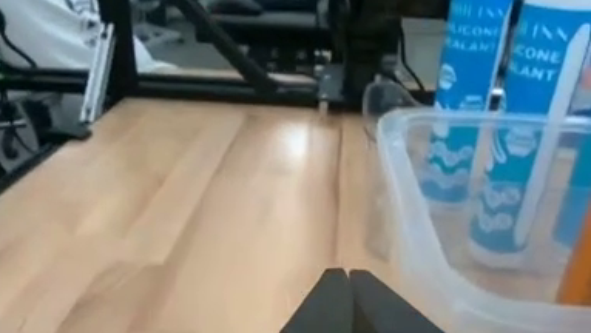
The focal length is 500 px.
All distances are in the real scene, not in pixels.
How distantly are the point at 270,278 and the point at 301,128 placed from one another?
326 millimetres

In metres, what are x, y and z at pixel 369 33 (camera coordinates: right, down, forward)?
(0.103, -0.183, 0.706)

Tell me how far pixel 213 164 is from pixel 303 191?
11.7 centimetres

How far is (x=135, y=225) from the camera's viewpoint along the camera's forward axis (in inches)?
17.71

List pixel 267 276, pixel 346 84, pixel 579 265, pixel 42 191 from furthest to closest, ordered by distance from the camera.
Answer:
pixel 346 84 → pixel 42 191 → pixel 267 276 → pixel 579 265

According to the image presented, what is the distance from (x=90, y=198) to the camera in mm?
492

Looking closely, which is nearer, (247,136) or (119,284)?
(119,284)

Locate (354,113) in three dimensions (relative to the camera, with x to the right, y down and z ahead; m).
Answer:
(0.086, -0.077, 0.742)

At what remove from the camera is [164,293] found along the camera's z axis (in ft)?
1.201

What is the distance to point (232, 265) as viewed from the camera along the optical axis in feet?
1.307

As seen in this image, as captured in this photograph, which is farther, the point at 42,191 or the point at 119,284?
the point at 42,191

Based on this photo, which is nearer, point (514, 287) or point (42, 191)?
point (514, 287)

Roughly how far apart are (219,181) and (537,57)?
0.325 m

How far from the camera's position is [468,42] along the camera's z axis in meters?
0.410

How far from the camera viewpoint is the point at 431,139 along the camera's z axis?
310 mm

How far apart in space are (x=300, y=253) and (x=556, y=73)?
232mm

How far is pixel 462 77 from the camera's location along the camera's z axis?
1.386 feet

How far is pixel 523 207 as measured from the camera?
379 millimetres

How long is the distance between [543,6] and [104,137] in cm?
50.8

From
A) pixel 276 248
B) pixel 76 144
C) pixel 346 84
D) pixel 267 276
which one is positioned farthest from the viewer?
pixel 346 84

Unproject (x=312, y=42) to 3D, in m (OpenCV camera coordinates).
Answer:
(0.037, -0.265, 1.100)

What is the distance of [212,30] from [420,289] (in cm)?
64.3

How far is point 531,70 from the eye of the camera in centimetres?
34.1
